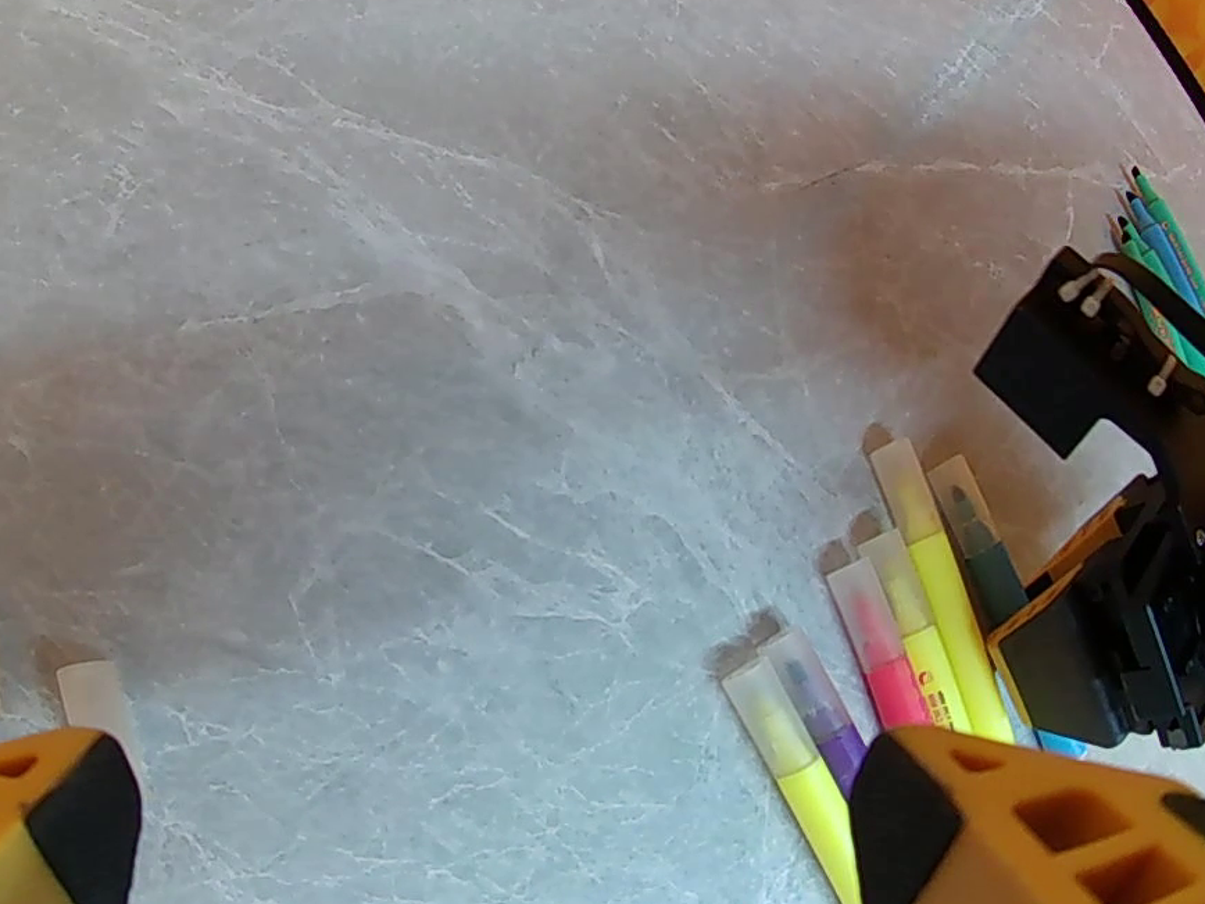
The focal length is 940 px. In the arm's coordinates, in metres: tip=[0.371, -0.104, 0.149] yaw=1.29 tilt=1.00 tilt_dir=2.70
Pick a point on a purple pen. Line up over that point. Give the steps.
Purple pen: pixel (787, 651)
Where the gripper would land: (294, 767)
Gap right in the image ~ 0.140 m
Gap up in the image ~ 0.028 m
Image right, in the arm's axes = (cos(yaw), sin(yaw)) = (cos(1.29), sin(1.29)) = (0.277, 0.961)
Image up, in the arm's axes = (-sin(yaw), cos(yaw)) = (-0.961, 0.277)
Move = gap right * image right + gap up * image up = 0.140 * (0.277, 0.961) + 0.028 * (-0.961, 0.277) = (0.012, 0.142) m
Target = tip + move = (0.371, -0.104) + (0.012, 0.142) = (0.383, 0.038) m
Length of the move = sqrt(0.012**2 + 0.142**2) = 0.143 m
Lined up to begin with (within 0.02 m)? 0.143 >= 0.02, so no
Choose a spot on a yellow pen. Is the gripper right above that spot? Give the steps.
Yellow pen: pixel (762, 706)
Where the gripper would land: (294, 767)
Gap right in the image ~ 0.130 m
Gap up in the image ~ 0.012 m
Image right, in the arm's axes = (cos(yaw), sin(yaw)) = (cos(1.29), sin(1.29)) = (0.277, 0.961)
Image up, in the arm's axes = (-sin(yaw), cos(yaw)) = (-0.961, 0.277)
Move = gap right * image right + gap up * image up = 0.130 * (0.277, 0.961) + 0.012 * (-0.961, 0.277) = (0.024, 0.128) m
Target = tip + move = (0.371, -0.104) + (0.024, 0.128) = (0.395, 0.024) m
Length of the move = sqrt(0.024**2 + 0.128**2) = 0.130 m
Lined up (within 0.02 m)? 0.130 >= 0.02, so no
